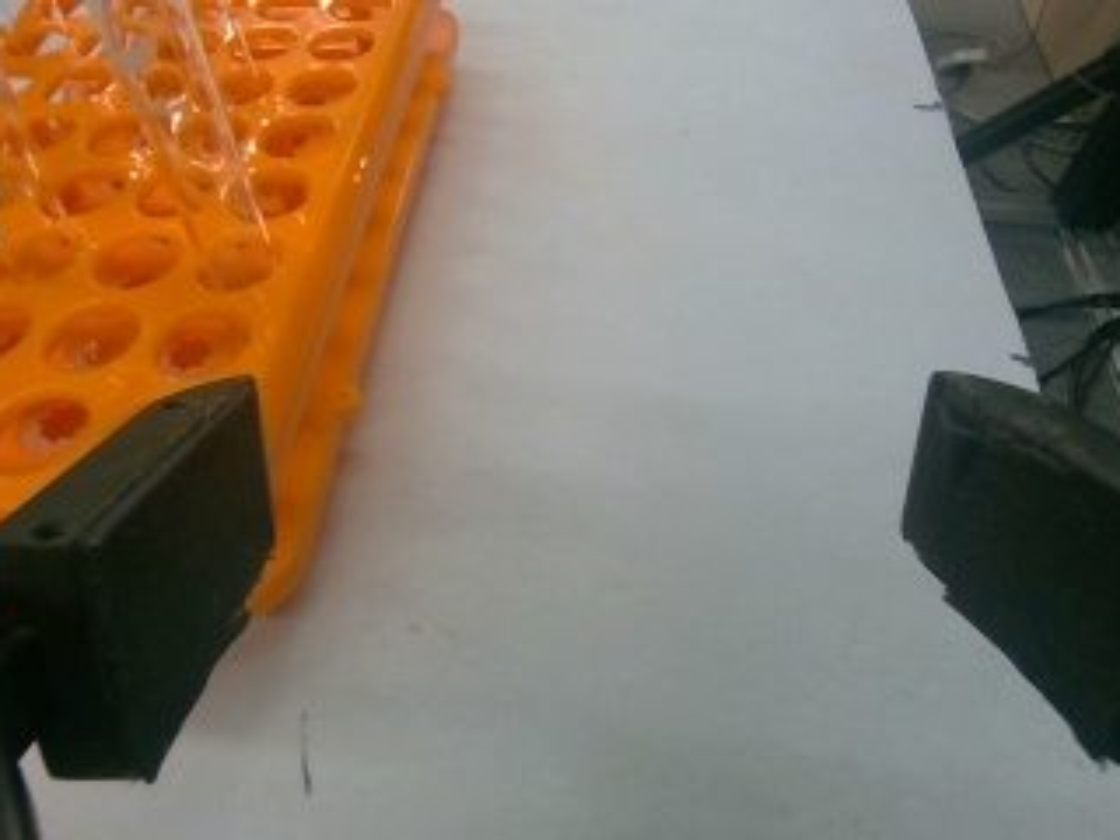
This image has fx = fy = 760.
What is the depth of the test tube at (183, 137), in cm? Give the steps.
Actual span ≈ 1.5 cm
Opposite edges: (153, 150), (228, 120)
Apparent span = √((228 - 153)² + (150 - 120)²) = 81 px
Distance from the camera = focal length × actual span / apparent span = 760 × 1.5 / 81 = 14.1 cm
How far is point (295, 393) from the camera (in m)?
0.145
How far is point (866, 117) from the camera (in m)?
0.269
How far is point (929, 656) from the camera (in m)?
0.154
